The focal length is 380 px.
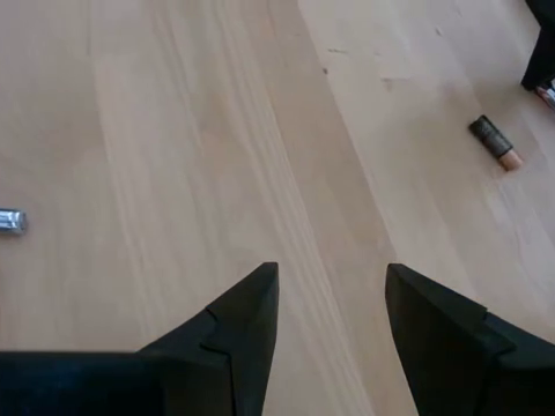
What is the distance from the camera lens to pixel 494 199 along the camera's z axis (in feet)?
0.853

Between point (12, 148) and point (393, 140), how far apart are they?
0.211 metres

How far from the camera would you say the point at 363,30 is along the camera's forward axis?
284 mm

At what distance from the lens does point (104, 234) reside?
0.169 m

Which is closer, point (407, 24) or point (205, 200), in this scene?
point (205, 200)

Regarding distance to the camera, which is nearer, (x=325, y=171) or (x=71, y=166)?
(x=71, y=166)

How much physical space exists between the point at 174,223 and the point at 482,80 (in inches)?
11.34

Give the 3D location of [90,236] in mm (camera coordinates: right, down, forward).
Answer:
(-81, 12, 166)

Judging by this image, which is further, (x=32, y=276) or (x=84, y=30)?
(x=84, y=30)

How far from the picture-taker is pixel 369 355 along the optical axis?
18.5 centimetres

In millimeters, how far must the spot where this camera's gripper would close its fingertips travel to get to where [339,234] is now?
101

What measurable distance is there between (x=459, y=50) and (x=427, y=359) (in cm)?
32.2

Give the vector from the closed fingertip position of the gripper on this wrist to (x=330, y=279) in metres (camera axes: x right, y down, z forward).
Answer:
(0.011, 0.018, 0.087)

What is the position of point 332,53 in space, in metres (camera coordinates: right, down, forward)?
(0.039, -0.109, 0.262)

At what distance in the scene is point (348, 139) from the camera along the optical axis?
0.237 metres

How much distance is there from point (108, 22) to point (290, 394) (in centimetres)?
21.6

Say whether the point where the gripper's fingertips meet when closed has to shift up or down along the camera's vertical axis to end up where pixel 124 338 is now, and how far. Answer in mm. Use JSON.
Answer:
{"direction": "down", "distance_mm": 34}

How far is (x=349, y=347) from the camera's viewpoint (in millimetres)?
184

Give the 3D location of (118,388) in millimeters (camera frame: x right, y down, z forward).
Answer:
(-15, 17, 36)

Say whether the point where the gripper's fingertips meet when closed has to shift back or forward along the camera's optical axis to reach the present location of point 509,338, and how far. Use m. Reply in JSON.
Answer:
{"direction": "back", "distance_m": 0.047}

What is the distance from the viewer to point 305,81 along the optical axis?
24.3 cm

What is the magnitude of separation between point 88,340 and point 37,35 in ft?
0.504

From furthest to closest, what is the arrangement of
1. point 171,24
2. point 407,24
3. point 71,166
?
point 407,24, point 171,24, point 71,166

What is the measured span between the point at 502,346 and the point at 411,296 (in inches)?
1.05

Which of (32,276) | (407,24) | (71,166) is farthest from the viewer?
(407,24)

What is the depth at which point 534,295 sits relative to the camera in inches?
9.35

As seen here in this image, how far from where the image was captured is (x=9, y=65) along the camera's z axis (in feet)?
0.605
